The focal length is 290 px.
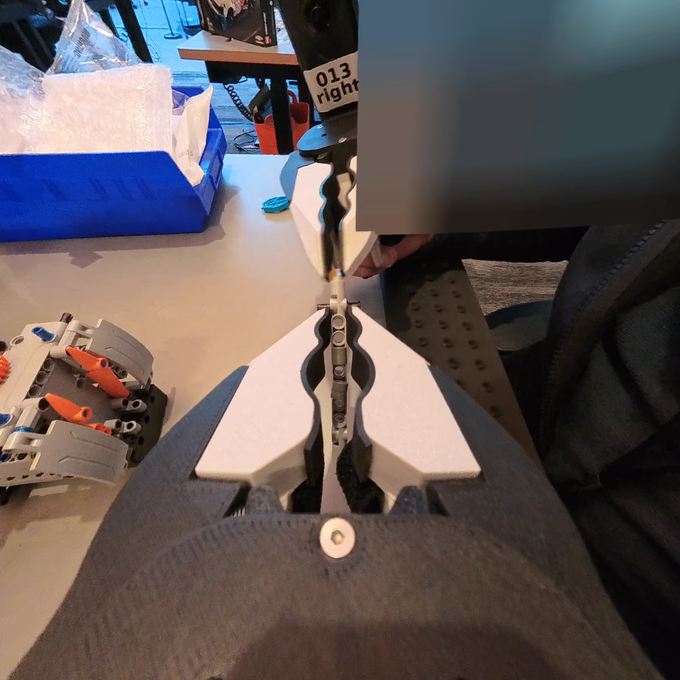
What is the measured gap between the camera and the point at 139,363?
0.672ft

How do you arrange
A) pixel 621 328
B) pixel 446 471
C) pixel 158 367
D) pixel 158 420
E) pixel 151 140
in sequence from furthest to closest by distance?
1. pixel 151 140
2. pixel 158 367
3. pixel 158 420
4. pixel 621 328
5. pixel 446 471

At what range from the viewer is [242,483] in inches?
2.44

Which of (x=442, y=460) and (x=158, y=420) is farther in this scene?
(x=158, y=420)

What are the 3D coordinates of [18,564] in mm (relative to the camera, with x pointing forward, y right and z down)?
(180, -203, 141)

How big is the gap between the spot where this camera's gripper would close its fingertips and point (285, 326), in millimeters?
152

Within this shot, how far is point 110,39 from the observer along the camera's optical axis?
366mm

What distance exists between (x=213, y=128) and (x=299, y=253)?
27.2cm

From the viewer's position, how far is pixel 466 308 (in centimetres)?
28.5

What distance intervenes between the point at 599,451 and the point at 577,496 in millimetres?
37

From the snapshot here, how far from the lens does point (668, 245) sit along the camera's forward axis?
14.7 centimetres

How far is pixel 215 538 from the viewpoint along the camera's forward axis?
49mm

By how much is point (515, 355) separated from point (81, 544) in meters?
0.40

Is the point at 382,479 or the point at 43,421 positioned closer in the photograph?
the point at 382,479

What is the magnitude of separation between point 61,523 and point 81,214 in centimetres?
33.1

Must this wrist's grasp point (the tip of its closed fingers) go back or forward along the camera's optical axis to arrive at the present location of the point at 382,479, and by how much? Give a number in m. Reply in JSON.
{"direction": "back", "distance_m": 0.081}

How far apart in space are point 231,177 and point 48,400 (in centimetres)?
43.8

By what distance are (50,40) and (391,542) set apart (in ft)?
12.03

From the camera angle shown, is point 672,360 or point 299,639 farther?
point 672,360

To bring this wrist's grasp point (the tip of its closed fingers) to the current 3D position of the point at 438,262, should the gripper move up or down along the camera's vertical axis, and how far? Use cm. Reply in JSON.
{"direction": "up", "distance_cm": 7.3}

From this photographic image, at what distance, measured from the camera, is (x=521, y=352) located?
11.97 inches

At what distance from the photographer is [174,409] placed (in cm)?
24.0

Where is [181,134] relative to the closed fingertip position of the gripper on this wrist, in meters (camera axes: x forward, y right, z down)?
(0.181, -0.185, -0.225)

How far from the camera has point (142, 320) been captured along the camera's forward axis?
294mm

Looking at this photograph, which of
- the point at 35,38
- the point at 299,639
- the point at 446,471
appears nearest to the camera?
the point at 299,639

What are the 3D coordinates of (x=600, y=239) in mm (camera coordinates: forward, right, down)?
(207, 189, -73)

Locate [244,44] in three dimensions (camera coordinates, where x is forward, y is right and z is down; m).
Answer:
(1.204, -0.403, -1.248)
